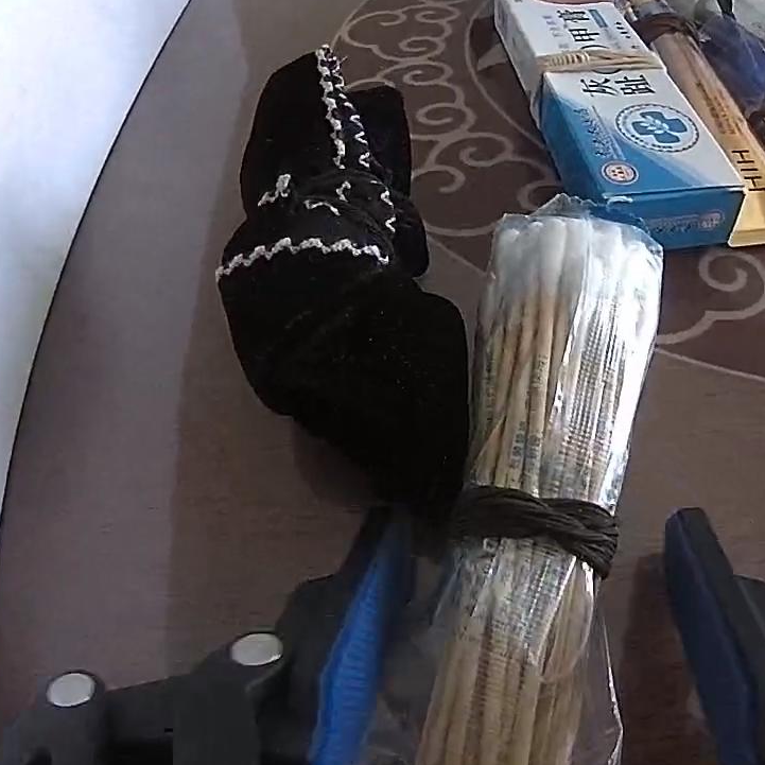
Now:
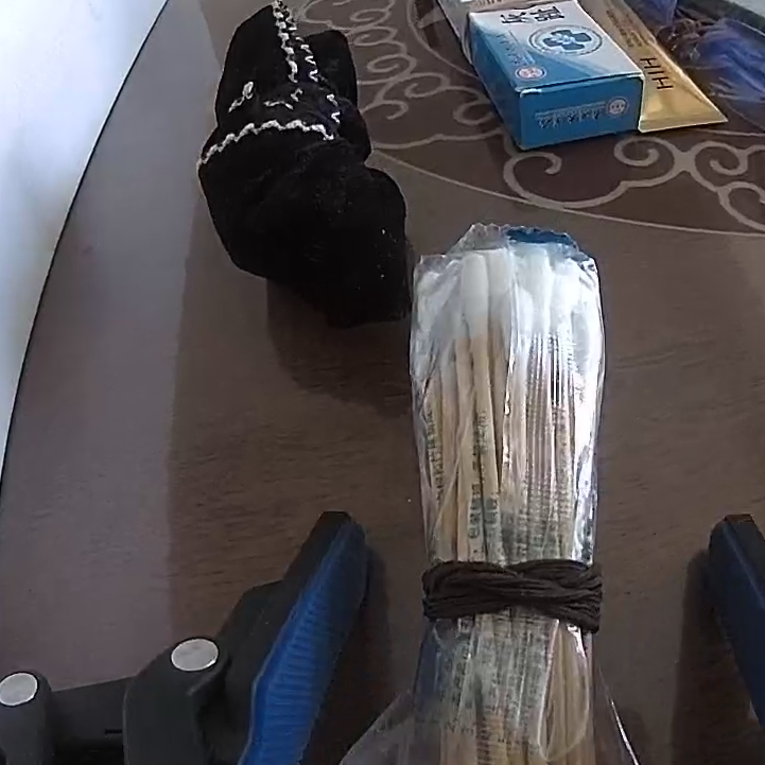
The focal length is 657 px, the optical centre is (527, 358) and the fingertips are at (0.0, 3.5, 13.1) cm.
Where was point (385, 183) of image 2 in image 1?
[449, 323]
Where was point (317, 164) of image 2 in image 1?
[369, 311]
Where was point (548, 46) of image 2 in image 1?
[638, 133]
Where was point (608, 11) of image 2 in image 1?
[697, 82]
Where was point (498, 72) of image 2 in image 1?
[578, 161]
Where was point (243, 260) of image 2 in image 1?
[271, 402]
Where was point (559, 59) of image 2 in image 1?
[652, 156]
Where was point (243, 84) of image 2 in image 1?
[278, 173]
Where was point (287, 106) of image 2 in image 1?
[332, 211]
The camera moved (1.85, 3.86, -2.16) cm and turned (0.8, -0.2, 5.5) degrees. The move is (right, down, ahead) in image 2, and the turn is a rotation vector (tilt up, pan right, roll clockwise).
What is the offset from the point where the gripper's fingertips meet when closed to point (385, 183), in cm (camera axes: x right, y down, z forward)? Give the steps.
In image 1: (449, 323)
Lens distortion: small
Corrected for the turn = (449, 323) rotated by (-0.8, 0.2, -5.5) degrees = (449, 340)
Parallax in y = 340 - 183 = 157 px
Pixels from centre = 340 - 358 = -18 px
Depth = (focal length × move down - pixels from centre × move ahead) / parallax = (657 × 3.86 - (-18) × (-2.16)) / 157 = (2536.02 - 38.88) / 157 = 2497.14 / 157 = 15.9 cm
Right of the camera ≈ -3.6 cm
Down from the camera ≈ -4.4 cm
Offset = (right, down, depth) - fingertips = (-3.6, -4.4, 15.9) - (0.0, 3.5, 13.1) = (-3.6, -7.9, 2.8) cm
Between the fingers? no
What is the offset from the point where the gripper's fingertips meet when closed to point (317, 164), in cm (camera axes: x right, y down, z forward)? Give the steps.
In image 1: (369, 311)
Lens distortion: significant, but it mostly cancels in the depth
Corrected for the turn = (369, 311) rotated by (-0.8, 0.2, -5.5) degrees = (368, 335)
Parallax in y = 335 - 164 = 171 px
Pixels from centre = 335 - 358 = -23 px
Depth = (focal length × move down - pixels from centre × move ahead) / parallax = (657 × 3.86 - (-23) × (-2.16)) / 171 = (2536.02 - 49.68) / 171 = 2486.34 / 171 = 14.5 cm
Right of the camera ≈ -5.0 cm
Down from the camera ≈ -4.6 cm
Offset = (right, down, depth) - fingertips = (-5.0, -4.6, 14.5) - (0.0, 3.5, 13.1) = (-5.0, -8.1, 1.4) cm
Between the fingers? no
